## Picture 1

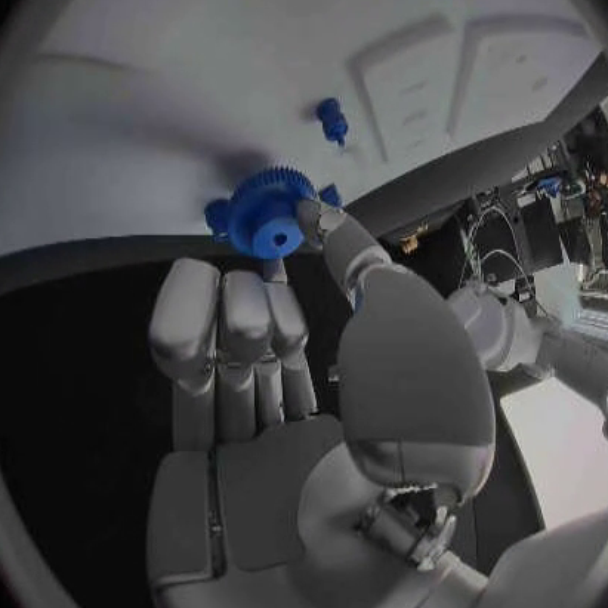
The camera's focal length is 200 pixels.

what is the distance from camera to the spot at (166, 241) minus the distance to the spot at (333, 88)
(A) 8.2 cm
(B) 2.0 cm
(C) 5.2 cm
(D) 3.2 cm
(A)
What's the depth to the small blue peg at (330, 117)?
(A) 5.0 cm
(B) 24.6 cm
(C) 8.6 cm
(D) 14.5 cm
(C)
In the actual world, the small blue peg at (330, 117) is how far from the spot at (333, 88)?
1.3 cm
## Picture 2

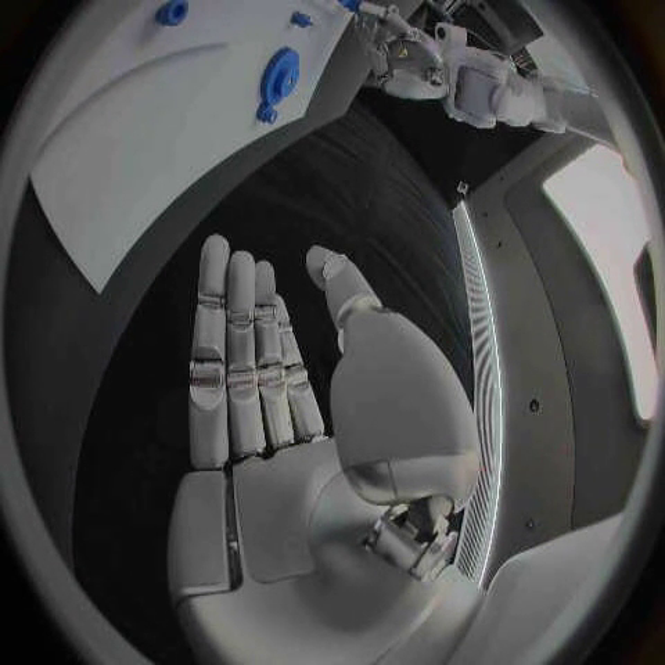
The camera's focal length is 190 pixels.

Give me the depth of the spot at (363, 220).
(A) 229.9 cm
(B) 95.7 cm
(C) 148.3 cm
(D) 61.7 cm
(B)
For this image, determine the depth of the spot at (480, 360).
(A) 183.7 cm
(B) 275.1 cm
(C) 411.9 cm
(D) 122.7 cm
(D)
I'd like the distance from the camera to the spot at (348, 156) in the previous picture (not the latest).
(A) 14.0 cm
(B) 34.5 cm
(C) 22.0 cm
(A)
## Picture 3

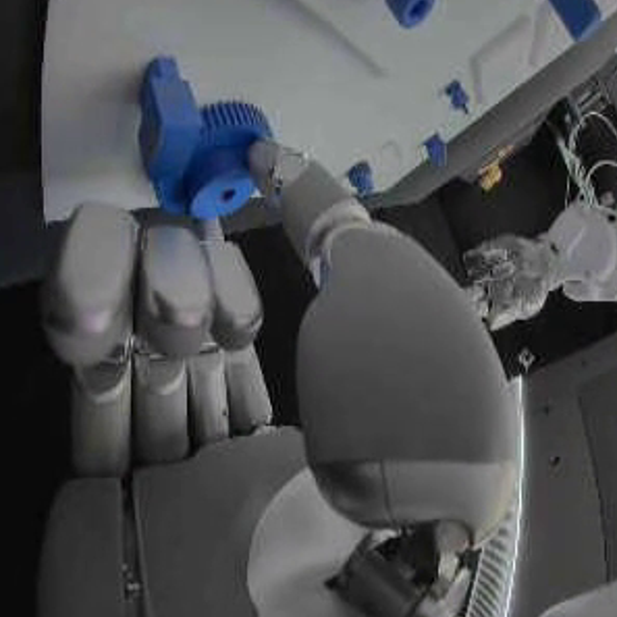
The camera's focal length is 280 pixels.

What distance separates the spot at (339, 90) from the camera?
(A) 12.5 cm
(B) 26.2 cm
(A)
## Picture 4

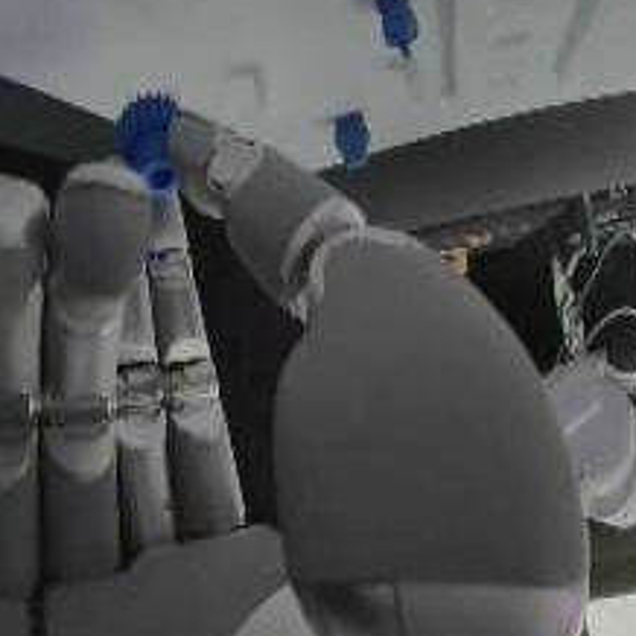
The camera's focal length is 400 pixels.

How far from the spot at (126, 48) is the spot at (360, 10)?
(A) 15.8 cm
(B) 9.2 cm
(B)
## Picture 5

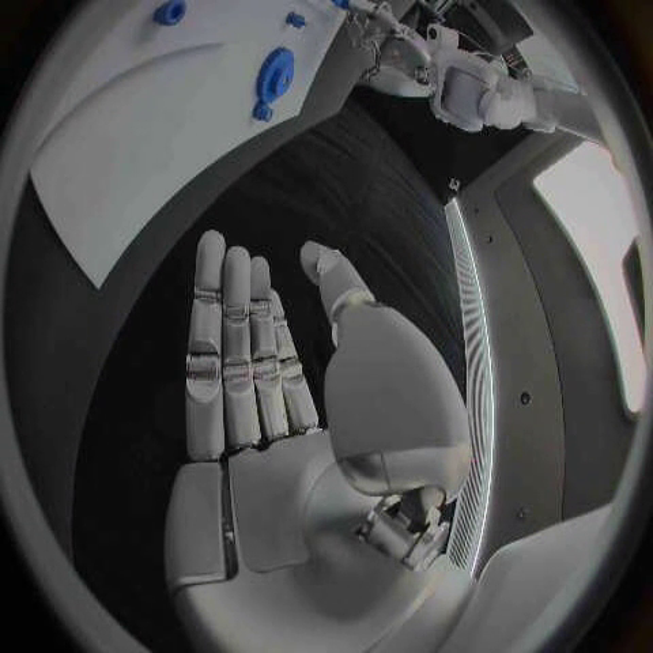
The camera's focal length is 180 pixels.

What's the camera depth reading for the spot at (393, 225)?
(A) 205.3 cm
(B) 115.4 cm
(B)
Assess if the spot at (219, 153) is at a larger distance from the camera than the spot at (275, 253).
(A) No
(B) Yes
(A)
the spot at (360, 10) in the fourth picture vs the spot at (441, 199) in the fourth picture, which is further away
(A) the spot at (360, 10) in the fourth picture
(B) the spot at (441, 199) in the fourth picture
(B)
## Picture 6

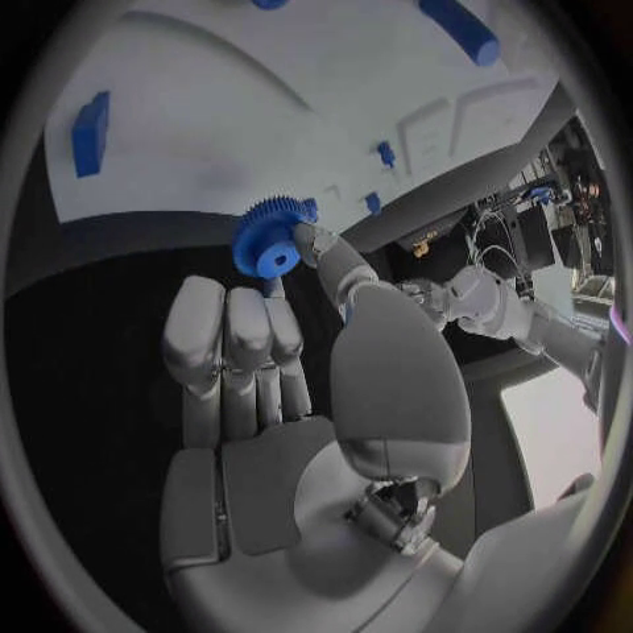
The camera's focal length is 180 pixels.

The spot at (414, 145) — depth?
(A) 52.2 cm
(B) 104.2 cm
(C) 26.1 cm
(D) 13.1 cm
(D)
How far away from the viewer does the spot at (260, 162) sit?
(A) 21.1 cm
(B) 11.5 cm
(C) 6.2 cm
(B)
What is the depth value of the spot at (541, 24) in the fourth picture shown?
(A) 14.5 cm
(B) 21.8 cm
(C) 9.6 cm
(A)
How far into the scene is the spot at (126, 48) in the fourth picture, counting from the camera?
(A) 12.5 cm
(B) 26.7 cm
(A)
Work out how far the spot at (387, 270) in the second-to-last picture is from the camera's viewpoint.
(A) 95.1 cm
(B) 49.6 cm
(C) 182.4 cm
(A)
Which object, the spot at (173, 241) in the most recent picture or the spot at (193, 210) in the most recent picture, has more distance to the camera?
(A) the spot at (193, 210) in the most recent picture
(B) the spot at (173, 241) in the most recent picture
(B)
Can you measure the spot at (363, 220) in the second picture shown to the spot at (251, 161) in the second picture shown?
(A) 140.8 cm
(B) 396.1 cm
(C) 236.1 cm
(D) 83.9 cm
(D)
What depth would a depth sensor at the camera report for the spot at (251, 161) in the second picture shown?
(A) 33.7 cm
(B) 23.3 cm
(B)
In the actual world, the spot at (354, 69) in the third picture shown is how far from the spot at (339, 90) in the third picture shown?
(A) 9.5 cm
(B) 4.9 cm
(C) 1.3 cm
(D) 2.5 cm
(C)
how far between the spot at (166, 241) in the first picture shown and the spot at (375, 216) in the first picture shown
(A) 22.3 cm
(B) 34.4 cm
(B)
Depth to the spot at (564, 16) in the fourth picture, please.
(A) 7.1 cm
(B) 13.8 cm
(B)
